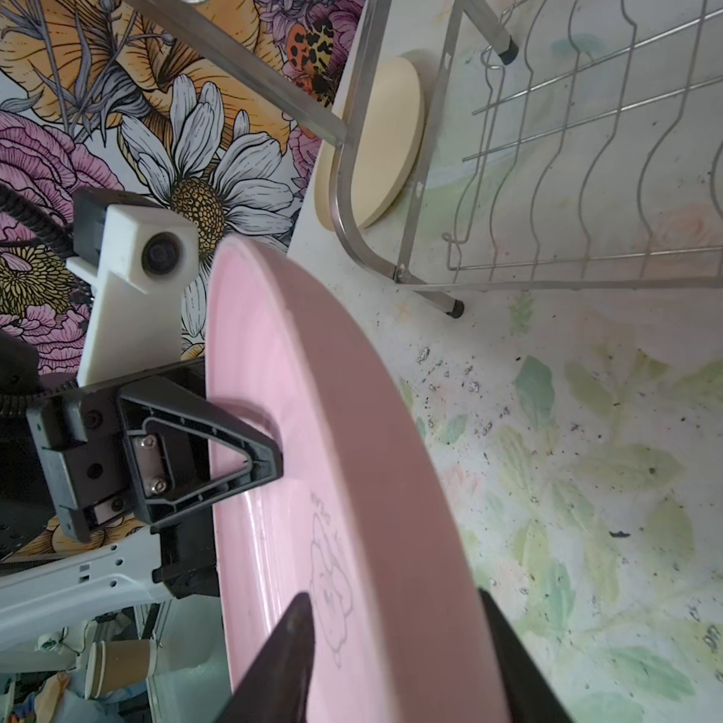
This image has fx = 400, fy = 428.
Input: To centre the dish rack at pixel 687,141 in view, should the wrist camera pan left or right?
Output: Right
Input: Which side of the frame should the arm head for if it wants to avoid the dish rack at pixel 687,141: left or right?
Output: Left
